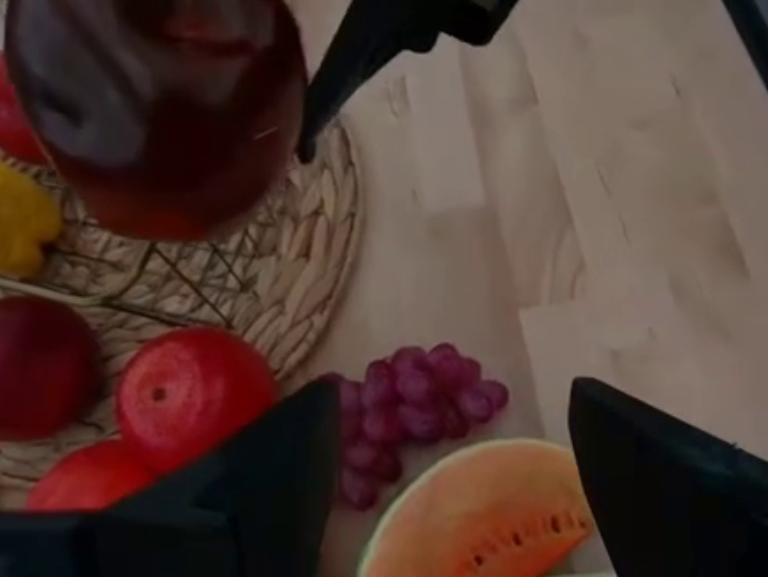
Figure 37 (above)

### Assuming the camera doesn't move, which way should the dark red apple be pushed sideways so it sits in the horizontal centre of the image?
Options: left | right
right

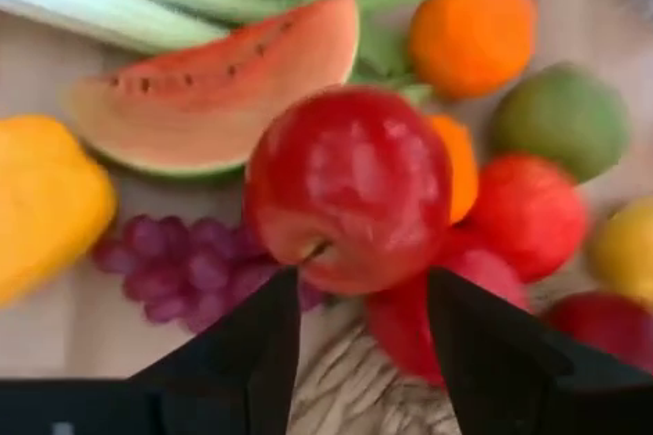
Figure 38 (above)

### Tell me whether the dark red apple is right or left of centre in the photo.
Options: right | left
right

